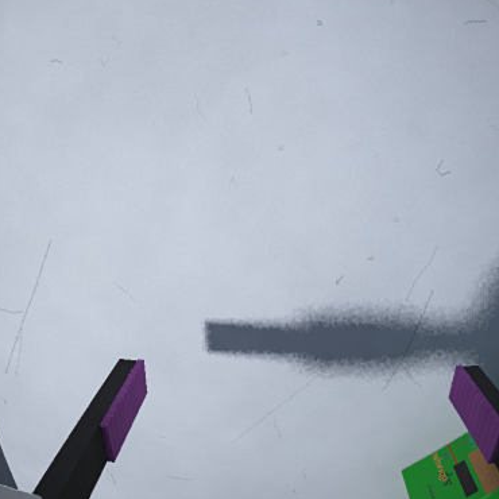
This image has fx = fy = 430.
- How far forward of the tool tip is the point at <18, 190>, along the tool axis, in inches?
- 1.1 in more.
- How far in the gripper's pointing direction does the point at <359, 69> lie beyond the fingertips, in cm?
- 2.4 cm along the approach axis.
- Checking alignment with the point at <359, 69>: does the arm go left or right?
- That's right.
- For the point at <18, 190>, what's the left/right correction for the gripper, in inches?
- It comes to 3.8 in to the left.
